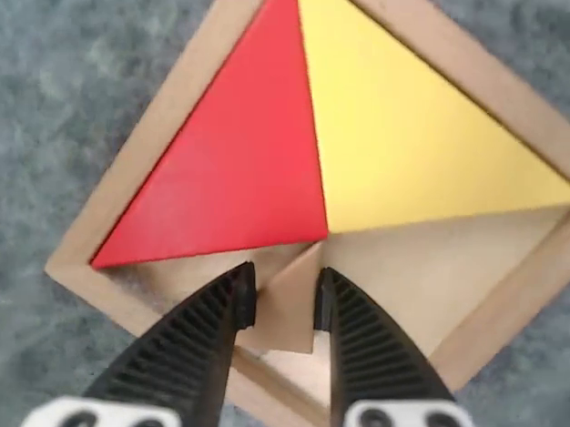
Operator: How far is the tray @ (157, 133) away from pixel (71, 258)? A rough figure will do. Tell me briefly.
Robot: Around 0.05 metres.
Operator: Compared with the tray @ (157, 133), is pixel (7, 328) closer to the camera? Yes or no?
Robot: no
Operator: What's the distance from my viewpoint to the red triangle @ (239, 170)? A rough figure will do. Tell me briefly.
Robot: The depth is 0.11 metres.
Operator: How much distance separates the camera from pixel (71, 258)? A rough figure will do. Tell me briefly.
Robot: Looks like 0.12 metres.
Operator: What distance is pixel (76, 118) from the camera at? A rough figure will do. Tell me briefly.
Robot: Maybe 0.12 metres.
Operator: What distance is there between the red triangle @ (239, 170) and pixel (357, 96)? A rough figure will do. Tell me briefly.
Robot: I get 0.04 metres.
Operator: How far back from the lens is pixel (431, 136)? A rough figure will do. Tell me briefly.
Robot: 0.11 metres, roughly.
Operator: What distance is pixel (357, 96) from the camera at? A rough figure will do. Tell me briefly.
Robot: Approximately 0.11 metres.
